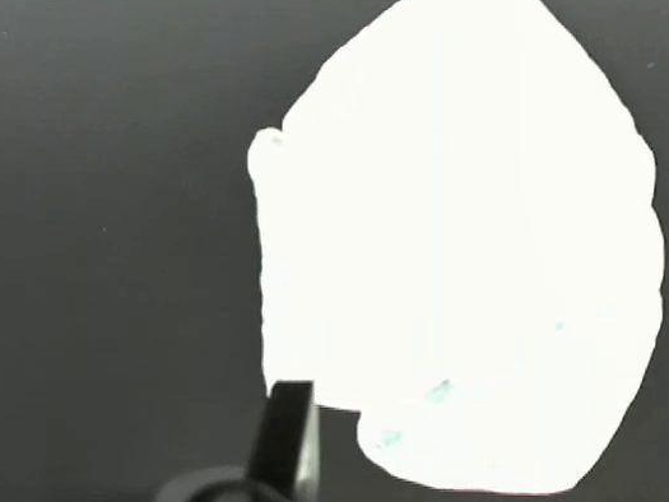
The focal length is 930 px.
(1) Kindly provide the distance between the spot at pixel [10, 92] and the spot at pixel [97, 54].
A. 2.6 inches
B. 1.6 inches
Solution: B
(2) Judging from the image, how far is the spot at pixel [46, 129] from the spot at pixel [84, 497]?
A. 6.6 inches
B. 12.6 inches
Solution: A
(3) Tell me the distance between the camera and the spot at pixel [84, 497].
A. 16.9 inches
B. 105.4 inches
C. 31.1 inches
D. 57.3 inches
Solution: A
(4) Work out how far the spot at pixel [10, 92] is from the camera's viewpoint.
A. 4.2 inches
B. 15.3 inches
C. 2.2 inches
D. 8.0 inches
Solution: B
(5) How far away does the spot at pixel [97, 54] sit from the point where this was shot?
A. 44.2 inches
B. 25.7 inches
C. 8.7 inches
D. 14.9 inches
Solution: D
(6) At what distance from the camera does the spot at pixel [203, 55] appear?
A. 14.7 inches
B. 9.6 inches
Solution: A
